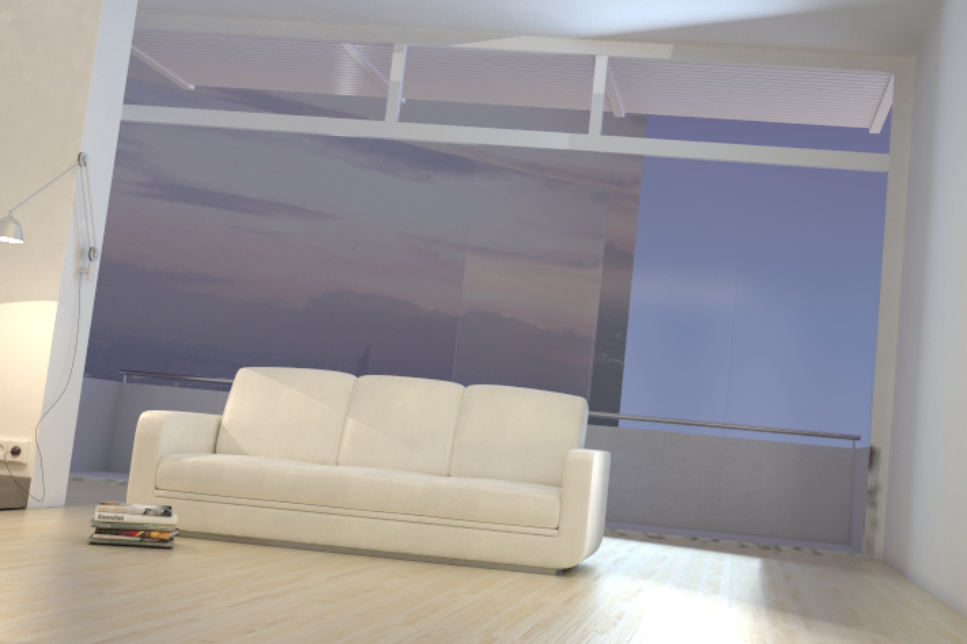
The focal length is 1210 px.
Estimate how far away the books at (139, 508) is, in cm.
509.5
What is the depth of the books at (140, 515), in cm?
509.3
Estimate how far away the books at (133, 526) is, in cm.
508.9
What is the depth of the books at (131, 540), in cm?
508.1
